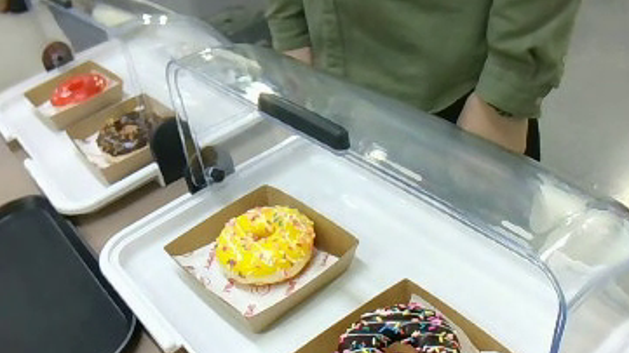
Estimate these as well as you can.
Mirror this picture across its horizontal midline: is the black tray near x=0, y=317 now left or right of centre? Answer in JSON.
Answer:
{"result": "left"}
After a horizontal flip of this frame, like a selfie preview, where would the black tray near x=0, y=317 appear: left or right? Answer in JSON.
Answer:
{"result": "right"}
